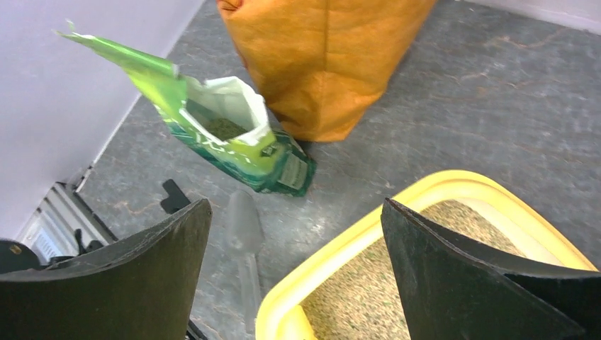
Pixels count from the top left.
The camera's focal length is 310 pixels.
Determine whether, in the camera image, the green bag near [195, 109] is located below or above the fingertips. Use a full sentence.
The green bag near [195, 109] appears above the fingertips in the camera image.
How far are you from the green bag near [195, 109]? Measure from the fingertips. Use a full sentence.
The gap from the gripper tips to the green bag near [195, 109] is around 24.1 centimeters.
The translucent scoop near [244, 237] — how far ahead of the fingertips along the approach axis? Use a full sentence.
Along where the gripper points, the separation between its tips and the translucent scoop near [244, 237] is 14.9 centimeters.
